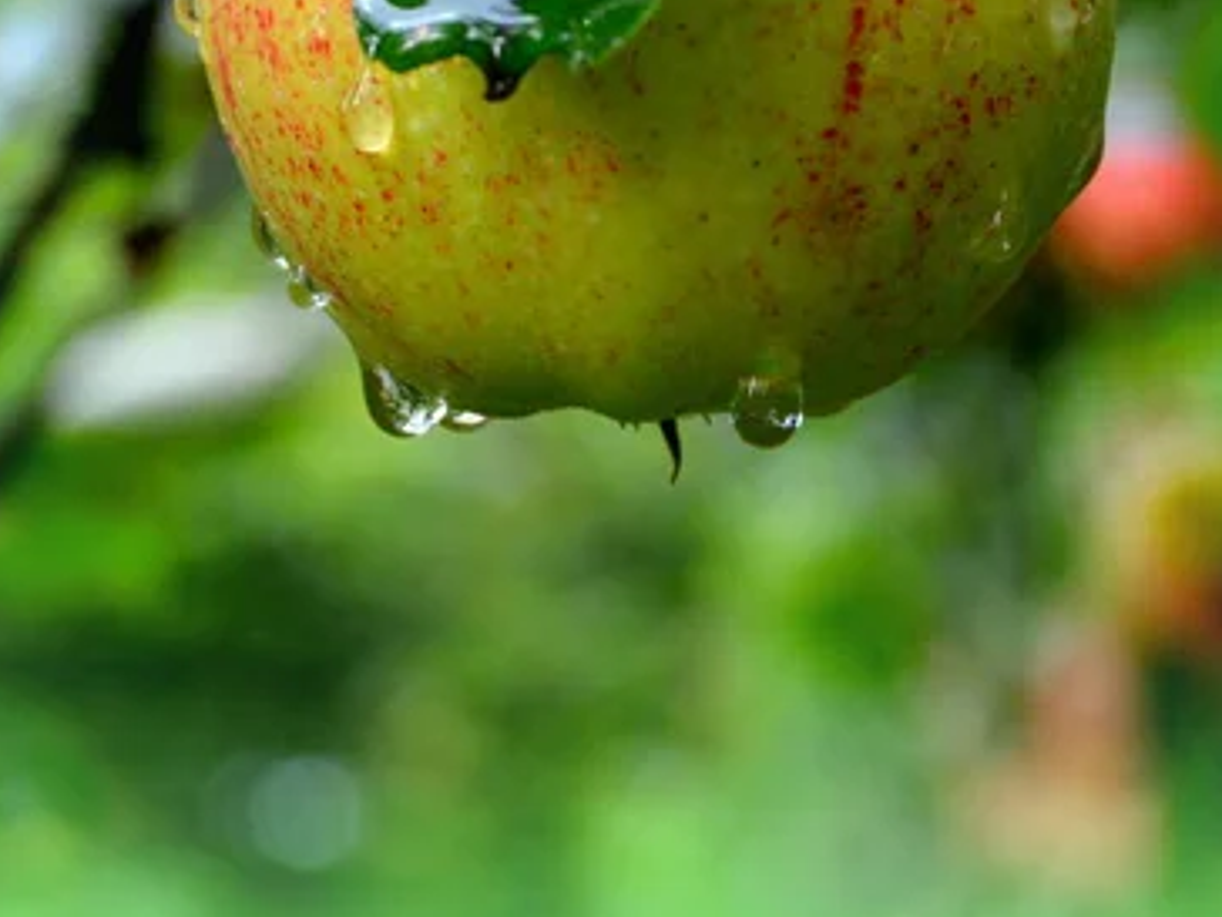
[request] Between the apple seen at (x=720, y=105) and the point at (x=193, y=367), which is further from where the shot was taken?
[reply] The point at (x=193, y=367).
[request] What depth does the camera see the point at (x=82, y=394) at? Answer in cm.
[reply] About 52.1 centimetres.
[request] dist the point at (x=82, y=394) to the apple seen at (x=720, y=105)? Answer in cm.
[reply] About 23.0 centimetres.
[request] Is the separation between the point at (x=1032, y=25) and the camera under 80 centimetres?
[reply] Yes.
